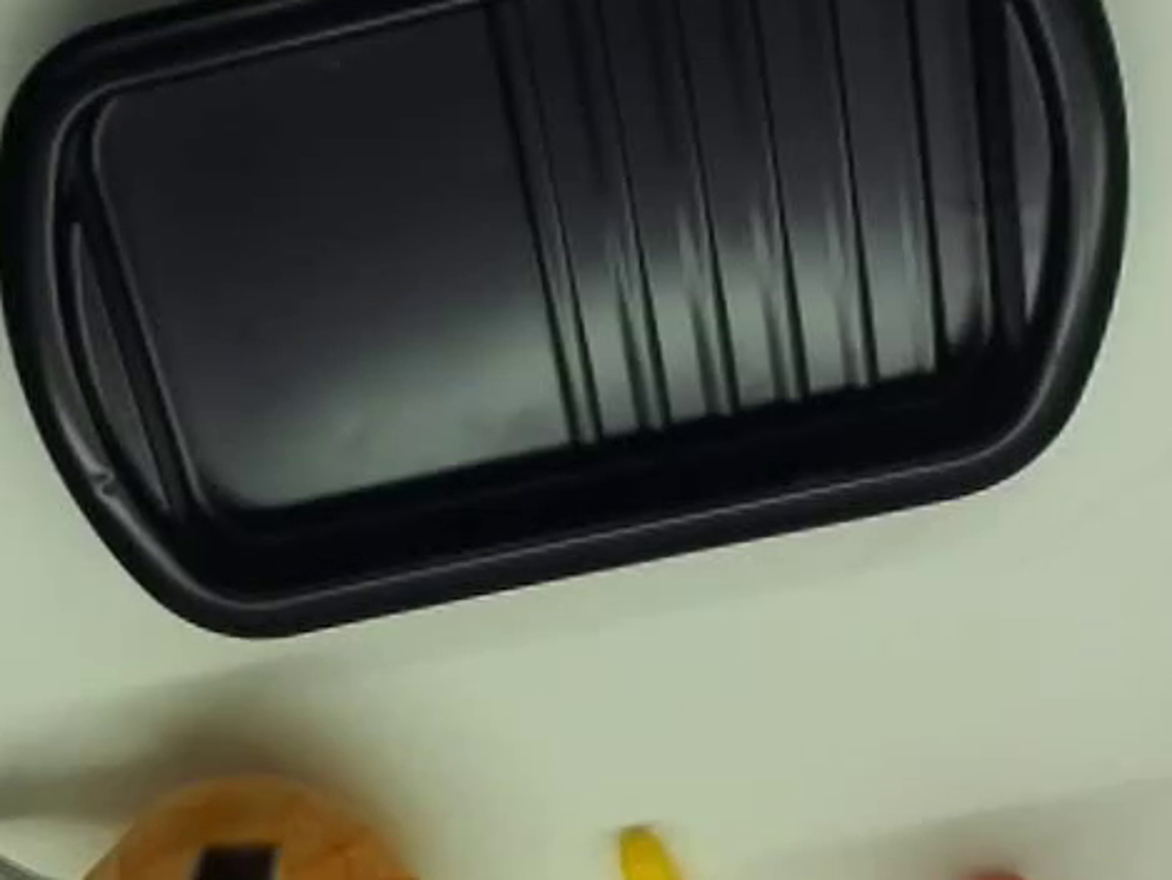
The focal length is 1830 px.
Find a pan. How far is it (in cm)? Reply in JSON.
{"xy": [338, 251], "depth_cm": 44.7}
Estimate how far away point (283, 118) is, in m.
0.431
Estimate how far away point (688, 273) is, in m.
0.448
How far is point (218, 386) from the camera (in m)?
0.465
